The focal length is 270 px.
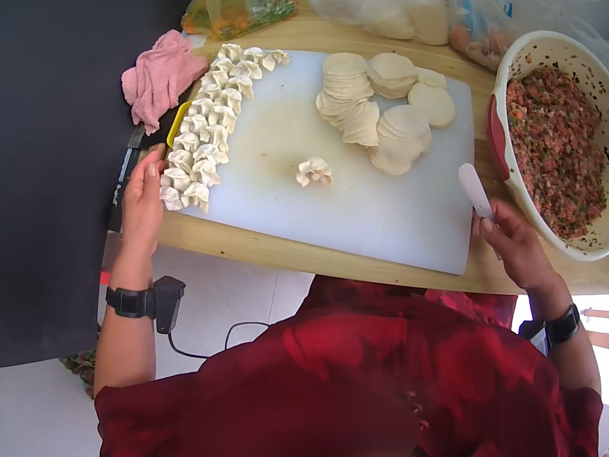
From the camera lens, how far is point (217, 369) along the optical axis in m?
0.232

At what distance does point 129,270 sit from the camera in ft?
0.902

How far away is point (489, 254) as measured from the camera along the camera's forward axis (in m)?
0.320

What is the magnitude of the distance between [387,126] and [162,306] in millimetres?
363

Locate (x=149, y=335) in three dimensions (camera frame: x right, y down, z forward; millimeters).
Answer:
(-201, 144, 297)

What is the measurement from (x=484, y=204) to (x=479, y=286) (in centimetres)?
12.8

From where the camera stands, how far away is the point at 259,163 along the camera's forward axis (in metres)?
0.363

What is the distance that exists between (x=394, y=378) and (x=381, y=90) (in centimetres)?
35.4

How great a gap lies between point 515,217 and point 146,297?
0.455 metres

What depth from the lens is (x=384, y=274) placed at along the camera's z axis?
336 millimetres

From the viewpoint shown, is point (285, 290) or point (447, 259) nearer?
point (447, 259)

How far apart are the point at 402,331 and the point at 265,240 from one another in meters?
0.215

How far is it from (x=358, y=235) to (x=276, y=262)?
0.369ft

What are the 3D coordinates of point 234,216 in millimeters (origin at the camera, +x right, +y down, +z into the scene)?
(-96, -16, 365)

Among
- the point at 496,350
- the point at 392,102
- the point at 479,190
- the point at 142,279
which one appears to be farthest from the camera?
the point at 392,102

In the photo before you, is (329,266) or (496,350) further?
(329,266)

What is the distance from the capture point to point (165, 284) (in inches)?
11.80

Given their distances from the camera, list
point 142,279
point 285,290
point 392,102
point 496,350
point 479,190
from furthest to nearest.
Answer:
point 285,290 → point 392,102 → point 142,279 → point 479,190 → point 496,350

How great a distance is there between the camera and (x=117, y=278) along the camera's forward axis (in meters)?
0.270

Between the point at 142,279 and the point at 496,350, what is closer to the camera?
the point at 496,350

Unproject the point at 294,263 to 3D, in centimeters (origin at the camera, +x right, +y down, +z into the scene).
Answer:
(-1.3, 4.5, 35.9)

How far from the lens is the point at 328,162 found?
1.147 feet

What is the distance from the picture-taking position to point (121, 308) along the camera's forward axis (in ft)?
0.869
